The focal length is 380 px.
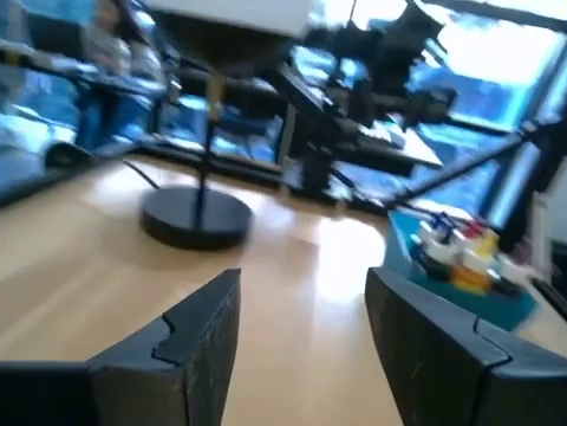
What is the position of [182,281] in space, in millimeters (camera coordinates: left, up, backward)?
(107, -72, -398)

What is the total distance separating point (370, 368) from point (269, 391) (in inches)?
4.24

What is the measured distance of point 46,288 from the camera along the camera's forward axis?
338 mm

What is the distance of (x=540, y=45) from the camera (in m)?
2.44

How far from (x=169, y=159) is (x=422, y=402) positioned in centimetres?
71.3

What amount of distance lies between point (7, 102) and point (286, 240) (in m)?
3.57

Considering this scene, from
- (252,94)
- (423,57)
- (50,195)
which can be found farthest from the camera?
(252,94)

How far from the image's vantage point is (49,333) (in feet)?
0.95

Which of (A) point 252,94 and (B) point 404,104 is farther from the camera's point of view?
(A) point 252,94

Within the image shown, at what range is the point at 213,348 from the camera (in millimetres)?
73

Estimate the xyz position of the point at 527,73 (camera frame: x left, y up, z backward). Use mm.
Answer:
(-1533, 875, -2508)

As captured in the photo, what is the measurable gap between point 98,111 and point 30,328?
2.29 meters

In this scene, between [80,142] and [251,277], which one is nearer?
[251,277]

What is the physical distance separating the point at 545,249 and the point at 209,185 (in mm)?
556

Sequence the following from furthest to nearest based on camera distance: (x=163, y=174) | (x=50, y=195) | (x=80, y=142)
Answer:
(x=80, y=142)
(x=163, y=174)
(x=50, y=195)

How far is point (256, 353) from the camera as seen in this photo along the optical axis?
0.34m

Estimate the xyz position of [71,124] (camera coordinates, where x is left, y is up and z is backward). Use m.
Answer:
(1.784, 0.740, -3.100)

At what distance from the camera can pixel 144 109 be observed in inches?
90.25

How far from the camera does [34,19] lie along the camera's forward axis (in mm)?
1880

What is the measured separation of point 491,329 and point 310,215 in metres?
0.57

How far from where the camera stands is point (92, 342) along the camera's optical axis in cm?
29.5

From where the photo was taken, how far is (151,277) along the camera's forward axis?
392mm

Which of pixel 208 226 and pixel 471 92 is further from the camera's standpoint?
pixel 471 92
